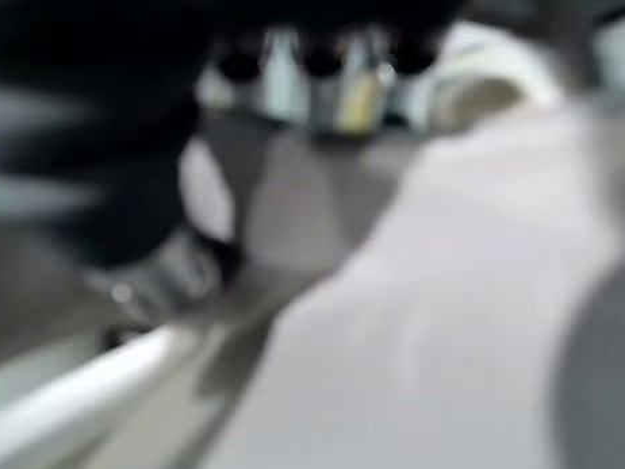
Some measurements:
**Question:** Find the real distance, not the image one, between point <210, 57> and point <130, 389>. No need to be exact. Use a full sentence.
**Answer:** The actual distance between point <210, 57> and point <130, 389> is close to 97 mm.

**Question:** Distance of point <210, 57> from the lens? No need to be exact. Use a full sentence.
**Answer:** The z-distance from the camera to point <210, 57> is 63 mm.

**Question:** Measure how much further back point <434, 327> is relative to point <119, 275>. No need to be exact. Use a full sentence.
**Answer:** The camera's distance to point <434, 327> is greater than its distance to point <119, 275> by 22 mm.

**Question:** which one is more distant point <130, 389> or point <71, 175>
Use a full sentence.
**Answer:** As for point <130, 389> and point <71, 175>, the farther away is point <130, 389>.

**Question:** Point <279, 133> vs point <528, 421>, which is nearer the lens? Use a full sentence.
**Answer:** Of point <528, 421> and point <279, 133>, the one nearer the lens is point <528, 421>.

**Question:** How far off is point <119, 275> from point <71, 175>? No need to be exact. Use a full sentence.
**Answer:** From point <71, 175> to point <119, 275> it is 31 mm.

